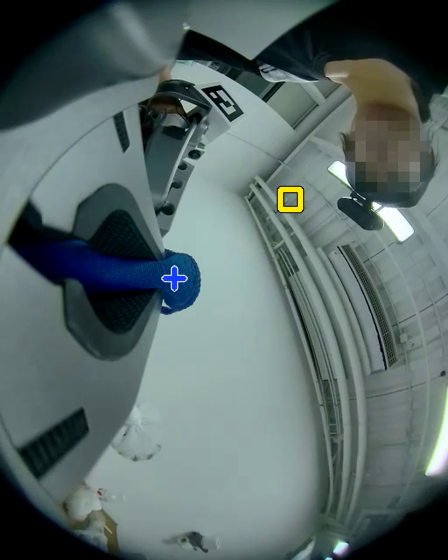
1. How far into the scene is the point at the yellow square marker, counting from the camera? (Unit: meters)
1.86 meters
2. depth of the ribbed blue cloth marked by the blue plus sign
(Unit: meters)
0.10 meters
